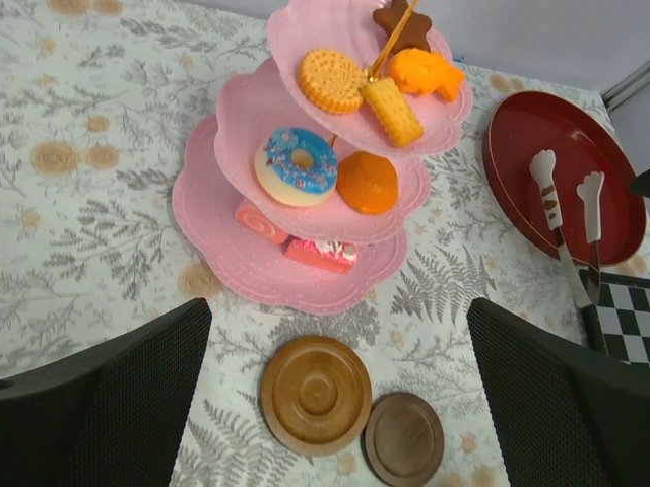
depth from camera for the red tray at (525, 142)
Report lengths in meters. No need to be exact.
0.67 m
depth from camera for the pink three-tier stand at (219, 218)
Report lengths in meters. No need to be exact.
0.45 m
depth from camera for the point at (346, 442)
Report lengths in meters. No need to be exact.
0.40 m
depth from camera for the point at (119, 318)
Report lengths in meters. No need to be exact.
0.39 m
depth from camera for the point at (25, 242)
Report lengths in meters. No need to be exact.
0.39 m
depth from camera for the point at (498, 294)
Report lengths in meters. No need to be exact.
0.54 m
